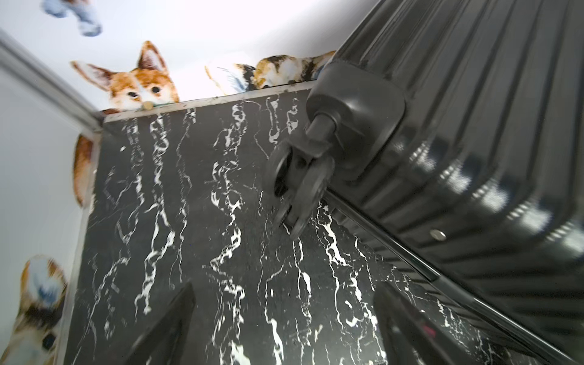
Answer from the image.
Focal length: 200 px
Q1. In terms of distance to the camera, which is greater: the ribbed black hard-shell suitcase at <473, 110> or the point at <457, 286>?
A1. The point at <457, 286> is more distant.

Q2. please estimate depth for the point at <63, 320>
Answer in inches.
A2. The point at <63, 320> sits about 12.1 inches away.

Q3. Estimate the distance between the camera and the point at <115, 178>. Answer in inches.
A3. About 14.5 inches.

